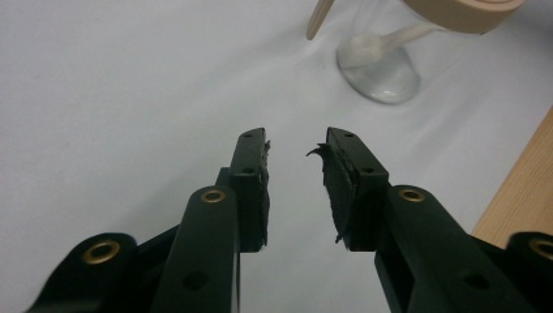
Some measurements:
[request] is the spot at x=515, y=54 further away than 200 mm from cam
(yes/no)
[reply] Yes.
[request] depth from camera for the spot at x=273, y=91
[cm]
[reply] 21.3 cm.
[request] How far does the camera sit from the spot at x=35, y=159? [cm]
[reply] 16.1 cm from the camera.
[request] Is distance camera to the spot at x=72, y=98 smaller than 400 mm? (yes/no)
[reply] Yes.
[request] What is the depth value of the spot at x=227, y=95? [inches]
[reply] That's 8.0 in.
